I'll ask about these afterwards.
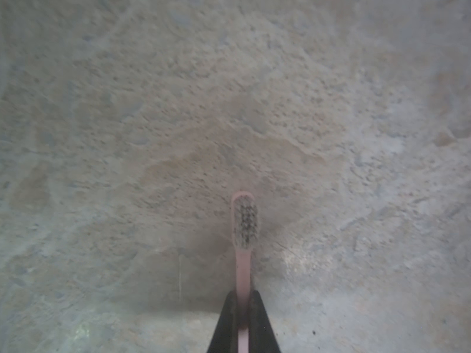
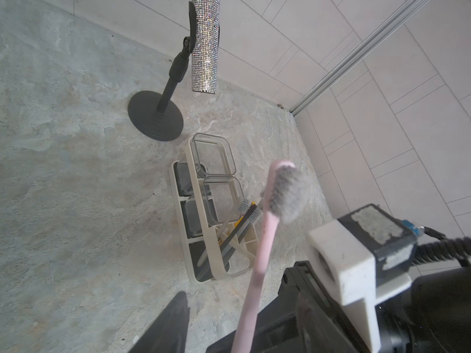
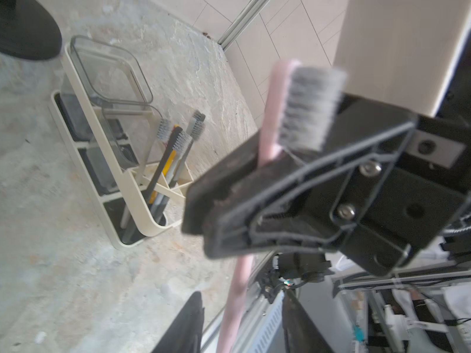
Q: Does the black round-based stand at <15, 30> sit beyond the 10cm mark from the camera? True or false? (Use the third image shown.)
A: true
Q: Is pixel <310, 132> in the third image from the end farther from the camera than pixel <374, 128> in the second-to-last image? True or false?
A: false
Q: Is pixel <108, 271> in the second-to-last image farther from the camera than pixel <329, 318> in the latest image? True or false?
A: false
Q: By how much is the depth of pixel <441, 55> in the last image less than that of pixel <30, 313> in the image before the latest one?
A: 14.6cm
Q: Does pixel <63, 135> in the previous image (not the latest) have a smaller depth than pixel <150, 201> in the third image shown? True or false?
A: false
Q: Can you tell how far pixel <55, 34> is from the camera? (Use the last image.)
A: 31.6cm
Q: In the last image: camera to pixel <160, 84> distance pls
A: 46.1cm
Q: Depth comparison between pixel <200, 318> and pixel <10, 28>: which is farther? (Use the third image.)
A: pixel <10, 28>
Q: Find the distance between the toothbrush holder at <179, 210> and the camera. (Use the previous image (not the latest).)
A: 36.8cm
